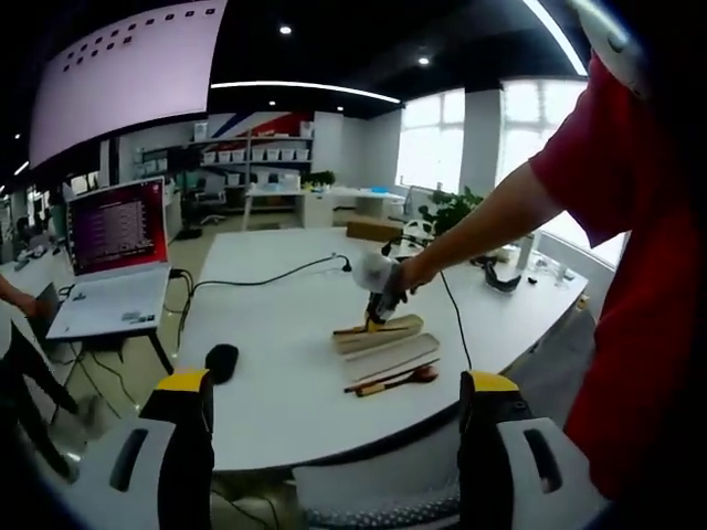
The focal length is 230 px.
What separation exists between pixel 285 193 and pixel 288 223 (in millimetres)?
927

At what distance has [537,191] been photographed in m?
0.231

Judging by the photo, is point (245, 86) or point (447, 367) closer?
point (447, 367)

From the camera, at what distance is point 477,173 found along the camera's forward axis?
2639mm

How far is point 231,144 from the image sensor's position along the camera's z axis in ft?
15.680

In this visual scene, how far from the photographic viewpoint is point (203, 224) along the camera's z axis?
13.793 feet

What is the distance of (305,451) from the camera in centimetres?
26.3

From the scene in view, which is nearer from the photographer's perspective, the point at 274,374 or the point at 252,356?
the point at 274,374

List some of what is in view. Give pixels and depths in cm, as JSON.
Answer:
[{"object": "curved light strip", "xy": [304, 85], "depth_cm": 347.5}]

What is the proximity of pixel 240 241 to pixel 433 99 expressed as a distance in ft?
13.968

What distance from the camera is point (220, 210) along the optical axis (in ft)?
15.610

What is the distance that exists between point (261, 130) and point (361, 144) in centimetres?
267.3

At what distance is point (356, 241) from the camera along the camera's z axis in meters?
1.192

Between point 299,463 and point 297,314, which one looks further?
point 297,314

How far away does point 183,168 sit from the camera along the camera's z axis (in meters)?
3.179

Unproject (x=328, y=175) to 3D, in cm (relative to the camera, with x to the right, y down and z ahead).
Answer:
(-27.2, -147.8, 351.9)

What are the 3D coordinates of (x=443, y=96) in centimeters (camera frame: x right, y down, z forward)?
(171.4, -300.0, 301.5)

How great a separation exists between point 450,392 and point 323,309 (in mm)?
381
